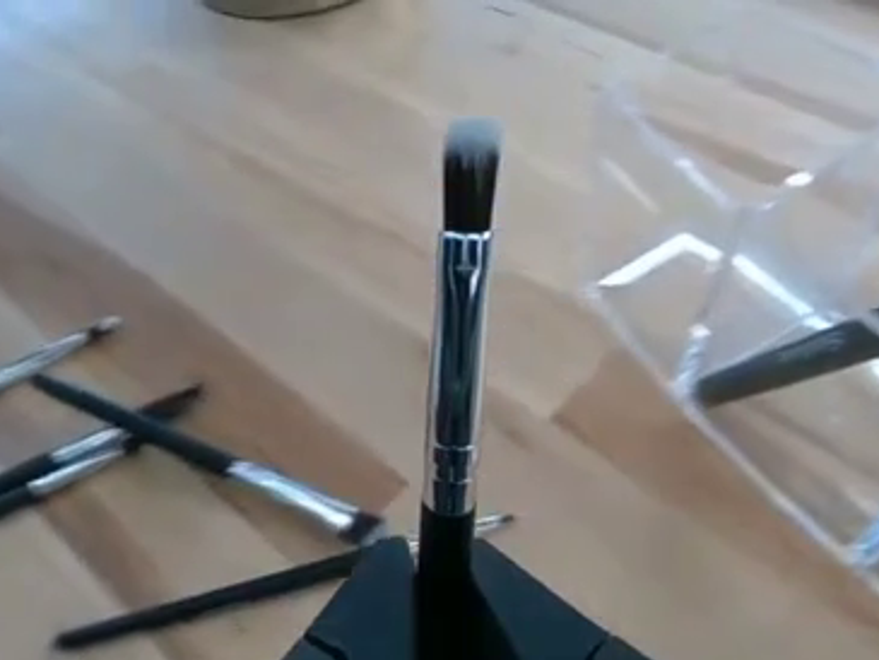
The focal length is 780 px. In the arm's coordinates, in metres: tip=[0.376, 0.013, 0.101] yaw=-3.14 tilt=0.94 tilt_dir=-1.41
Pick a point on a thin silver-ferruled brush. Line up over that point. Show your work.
Thin silver-ferruled brush: at (453, 338)
Where the gripper would land: (443, 567)
Offset right in the image ≈ 0.006 m
Offset up in the image ≈ 0.011 m
Image right, in the arm's axes = (cos(yaw), sin(yaw)) = (cos(-3.14), sin(-3.14)) = (-1.000, -0.002)
Image up, in the arm's axes = (-sin(yaw), cos(yaw)) = (0.002, -1.000)
Move = offset right × image right + offset up × image up = 0.006 × (-1.000, -0.002) + 0.011 × (0.002, -1.000) = (-0.006, -0.011) m
New position = tip + move = (0.376, 0.013) + (-0.006, -0.011) = (0.370, 0.002) m
Distance to move = √((-0.006)² + (-0.011)²) = 0.013 m
Lined up to begin with (within 0.02 m)? 0.013 < 0.02, so yes
